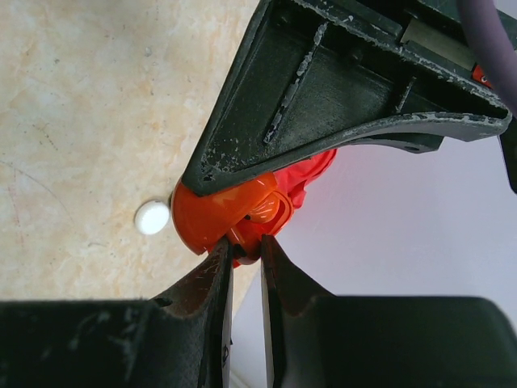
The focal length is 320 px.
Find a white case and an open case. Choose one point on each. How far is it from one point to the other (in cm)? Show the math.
White case: at (151, 217), depth ≈ 41.9 cm
Open case: at (212, 215), depth ≈ 13.2 cm
Offset across the image ≈ 12.4 cm
Depth offset = 41.9 - 13.2 = 28.7 cm
Distance = √(offset across the image² + depth offset²) = √(12.4² + 28.7²) = 31.3 cm
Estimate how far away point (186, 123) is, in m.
0.415
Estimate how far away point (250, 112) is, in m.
0.123
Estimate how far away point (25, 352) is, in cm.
3.0
